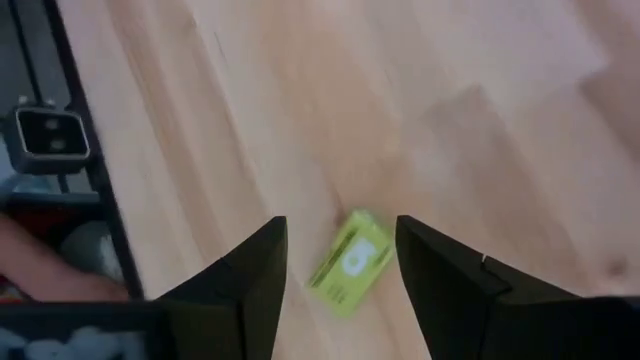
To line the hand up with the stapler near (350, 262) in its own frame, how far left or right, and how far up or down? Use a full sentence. To center the stapler near (350, 262) on the tool axis, the gripper moves 0.006 metres right and 0.042 metres down.
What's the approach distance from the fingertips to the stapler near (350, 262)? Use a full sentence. Moving straight along its axis, the tool tip reaches the level of the stapler near (350, 262) after 0.044 metres.
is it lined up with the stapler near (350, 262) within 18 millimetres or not no
